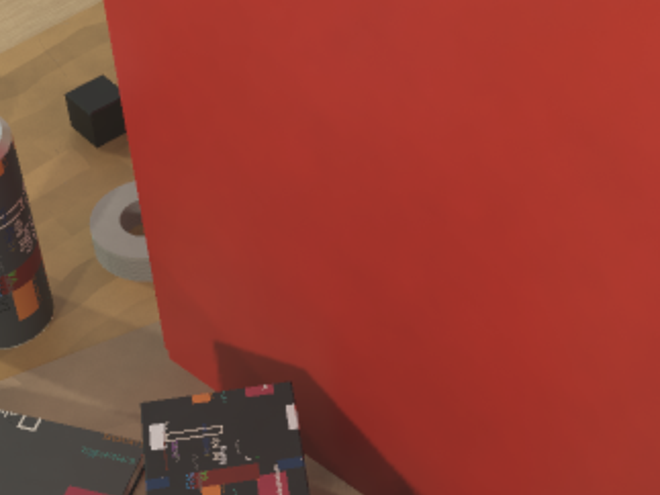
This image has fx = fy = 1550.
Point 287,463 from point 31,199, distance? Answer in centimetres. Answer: 32.0
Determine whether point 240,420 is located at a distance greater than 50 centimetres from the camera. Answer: Yes
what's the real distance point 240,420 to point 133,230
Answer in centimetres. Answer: 23.6
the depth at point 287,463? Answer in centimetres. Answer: 70.0
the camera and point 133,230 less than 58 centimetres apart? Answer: No
